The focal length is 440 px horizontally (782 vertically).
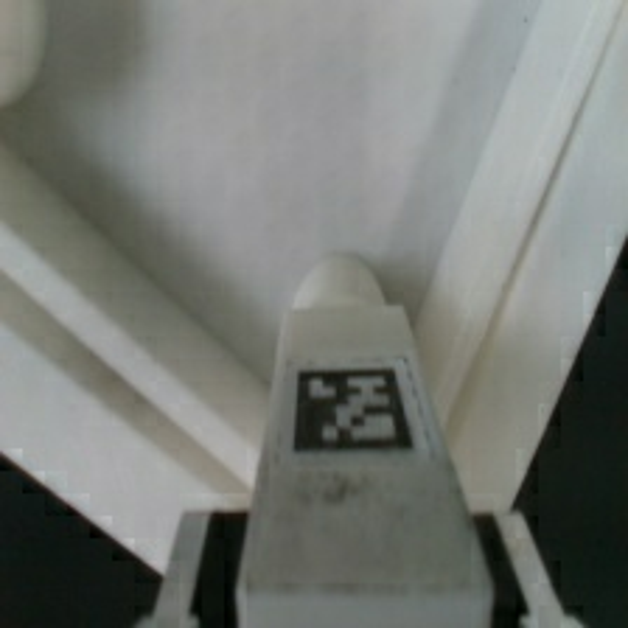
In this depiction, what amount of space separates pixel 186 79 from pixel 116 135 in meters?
0.02

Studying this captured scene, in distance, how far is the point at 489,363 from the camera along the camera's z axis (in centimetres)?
11.5

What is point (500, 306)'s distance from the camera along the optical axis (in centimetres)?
11.3

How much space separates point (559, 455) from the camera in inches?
5.96

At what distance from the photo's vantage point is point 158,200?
132 millimetres

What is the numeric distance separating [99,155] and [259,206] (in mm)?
47

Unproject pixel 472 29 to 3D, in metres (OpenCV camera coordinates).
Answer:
(0.044, -0.045, 0.127)

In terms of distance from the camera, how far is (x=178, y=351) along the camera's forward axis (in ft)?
0.40

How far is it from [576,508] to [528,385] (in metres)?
0.06

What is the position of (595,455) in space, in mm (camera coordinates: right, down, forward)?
(95, 28, 152)

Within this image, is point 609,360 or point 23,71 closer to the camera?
point 23,71

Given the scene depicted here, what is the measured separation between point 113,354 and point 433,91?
97 mm

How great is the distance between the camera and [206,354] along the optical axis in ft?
0.43

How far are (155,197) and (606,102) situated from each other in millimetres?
120

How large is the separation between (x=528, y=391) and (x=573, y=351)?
0.01 m

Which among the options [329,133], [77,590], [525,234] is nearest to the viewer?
[525,234]

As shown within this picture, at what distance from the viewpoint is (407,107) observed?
0.427ft

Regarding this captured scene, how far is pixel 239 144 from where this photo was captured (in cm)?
13.0

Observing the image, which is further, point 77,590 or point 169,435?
point 77,590

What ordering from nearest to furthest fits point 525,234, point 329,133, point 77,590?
1. point 525,234
2. point 329,133
3. point 77,590

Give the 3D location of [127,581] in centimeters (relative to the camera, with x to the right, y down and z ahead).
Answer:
(-6.6, 5.3, 15.4)

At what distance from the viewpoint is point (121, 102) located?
12.7 centimetres

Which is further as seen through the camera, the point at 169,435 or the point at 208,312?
the point at 208,312
